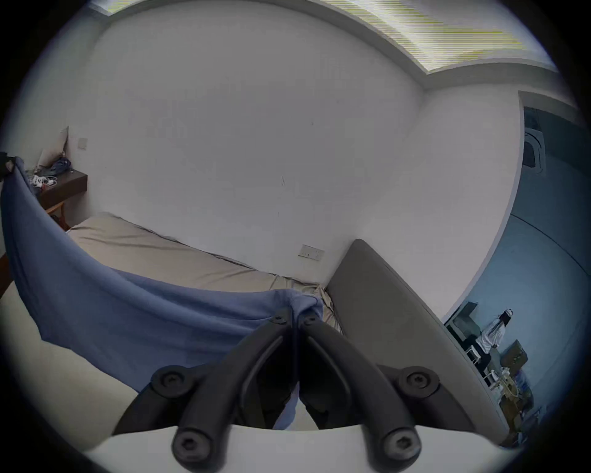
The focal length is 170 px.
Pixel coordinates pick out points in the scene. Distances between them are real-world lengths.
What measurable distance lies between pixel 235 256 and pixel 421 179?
1.304 m

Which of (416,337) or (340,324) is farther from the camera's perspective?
(340,324)

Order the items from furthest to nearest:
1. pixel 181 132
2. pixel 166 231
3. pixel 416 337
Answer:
1. pixel 166 231
2. pixel 181 132
3. pixel 416 337

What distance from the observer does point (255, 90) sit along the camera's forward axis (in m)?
0.744

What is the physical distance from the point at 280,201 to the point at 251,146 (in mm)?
377

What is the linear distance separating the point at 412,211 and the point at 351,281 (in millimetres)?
579

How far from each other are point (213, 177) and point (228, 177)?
98 mm

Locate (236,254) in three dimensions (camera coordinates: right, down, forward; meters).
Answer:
(-0.405, 0.119, 1.165)

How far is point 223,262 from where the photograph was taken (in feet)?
3.690

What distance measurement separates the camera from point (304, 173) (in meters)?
1.003

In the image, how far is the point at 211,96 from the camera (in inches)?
28.05

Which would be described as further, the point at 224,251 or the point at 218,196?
the point at 224,251

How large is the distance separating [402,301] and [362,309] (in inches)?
11.07

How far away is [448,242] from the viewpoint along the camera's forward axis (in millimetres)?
591

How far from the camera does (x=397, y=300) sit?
70.2cm

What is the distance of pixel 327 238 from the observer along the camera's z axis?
3.985 ft

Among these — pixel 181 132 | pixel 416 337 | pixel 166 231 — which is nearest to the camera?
pixel 416 337

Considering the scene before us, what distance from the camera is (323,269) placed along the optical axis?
132.6cm

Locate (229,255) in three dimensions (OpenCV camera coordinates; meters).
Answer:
(-0.461, 0.126, 1.160)

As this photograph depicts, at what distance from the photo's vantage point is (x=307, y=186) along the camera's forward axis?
1.039m

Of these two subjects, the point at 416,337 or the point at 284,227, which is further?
the point at 284,227

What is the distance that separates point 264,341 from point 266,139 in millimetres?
1022

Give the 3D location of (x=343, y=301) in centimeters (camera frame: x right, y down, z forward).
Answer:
(32.1, 42.6, 109.0)
